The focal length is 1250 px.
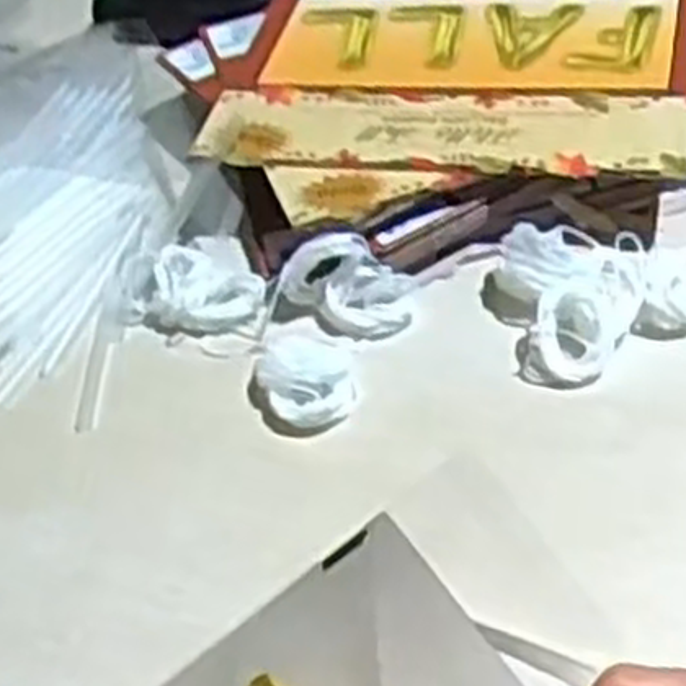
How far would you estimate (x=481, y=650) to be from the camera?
1.070 ft

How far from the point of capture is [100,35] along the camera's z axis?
1.963ft

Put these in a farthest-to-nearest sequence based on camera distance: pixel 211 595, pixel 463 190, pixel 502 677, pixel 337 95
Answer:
pixel 337 95, pixel 463 190, pixel 211 595, pixel 502 677

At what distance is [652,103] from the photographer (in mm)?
464

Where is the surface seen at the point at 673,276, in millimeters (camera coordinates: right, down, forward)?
(114, -23, 425)

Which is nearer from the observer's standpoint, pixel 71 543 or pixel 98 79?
pixel 71 543

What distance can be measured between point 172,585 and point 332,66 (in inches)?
9.26

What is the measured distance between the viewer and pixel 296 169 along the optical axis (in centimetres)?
47.1

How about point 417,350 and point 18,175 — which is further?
point 18,175

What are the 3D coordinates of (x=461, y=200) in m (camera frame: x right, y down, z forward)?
(0.043, -0.052, 0.456)

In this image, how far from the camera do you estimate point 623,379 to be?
0.402m

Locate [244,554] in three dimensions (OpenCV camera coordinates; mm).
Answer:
(-30, 64, 379)

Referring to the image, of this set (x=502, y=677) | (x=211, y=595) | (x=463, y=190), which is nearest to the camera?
(x=502, y=677)

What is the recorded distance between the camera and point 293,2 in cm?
55.8

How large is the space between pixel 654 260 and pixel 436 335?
0.080m

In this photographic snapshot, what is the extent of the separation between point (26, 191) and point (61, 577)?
0.179 metres

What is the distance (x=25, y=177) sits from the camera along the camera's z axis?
1.670 feet

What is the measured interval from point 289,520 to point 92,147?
210mm

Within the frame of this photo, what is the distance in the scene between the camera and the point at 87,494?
1.355ft

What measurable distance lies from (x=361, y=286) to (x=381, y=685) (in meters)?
0.166

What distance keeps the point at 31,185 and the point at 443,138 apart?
0.541 feet

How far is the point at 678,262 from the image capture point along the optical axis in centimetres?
43.0

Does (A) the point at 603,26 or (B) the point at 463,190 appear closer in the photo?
(B) the point at 463,190
